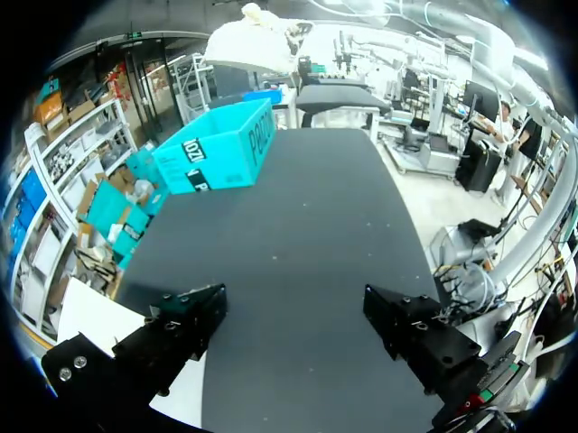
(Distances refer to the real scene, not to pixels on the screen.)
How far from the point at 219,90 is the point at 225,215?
1.62 metres

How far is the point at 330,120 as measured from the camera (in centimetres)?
264.5

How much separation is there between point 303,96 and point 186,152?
1.31m

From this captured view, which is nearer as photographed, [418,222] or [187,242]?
[187,242]

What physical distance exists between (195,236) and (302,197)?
263 mm

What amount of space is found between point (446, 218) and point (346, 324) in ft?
5.21

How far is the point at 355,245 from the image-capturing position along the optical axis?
0.34 metres

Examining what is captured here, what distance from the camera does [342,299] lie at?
0.27 m

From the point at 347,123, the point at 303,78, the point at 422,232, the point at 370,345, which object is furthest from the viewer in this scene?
the point at 303,78

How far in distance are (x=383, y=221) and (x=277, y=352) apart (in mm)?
314

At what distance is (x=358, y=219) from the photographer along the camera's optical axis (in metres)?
0.38

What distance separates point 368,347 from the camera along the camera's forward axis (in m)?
0.21

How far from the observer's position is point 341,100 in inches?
45.79

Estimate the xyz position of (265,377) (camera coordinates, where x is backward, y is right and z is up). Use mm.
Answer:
(-198, -41, -217)

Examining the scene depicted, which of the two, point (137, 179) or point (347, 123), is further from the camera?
point (347, 123)

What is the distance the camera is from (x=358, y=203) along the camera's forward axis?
1.347 ft

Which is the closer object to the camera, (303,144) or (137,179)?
(303,144)

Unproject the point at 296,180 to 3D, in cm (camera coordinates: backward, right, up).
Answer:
(-48.8, 0.5, 10.6)

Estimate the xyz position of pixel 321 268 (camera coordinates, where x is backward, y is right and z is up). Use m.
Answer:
(-0.314, 0.045, -0.079)

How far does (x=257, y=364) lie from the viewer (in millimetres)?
212

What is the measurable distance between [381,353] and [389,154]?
2232mm

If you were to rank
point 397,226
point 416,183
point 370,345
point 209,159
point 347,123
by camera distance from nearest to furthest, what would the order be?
point 370,345 < point 397,226 < point 209,159 < point 416,183 < point 347,123

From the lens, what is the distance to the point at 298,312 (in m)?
0.27
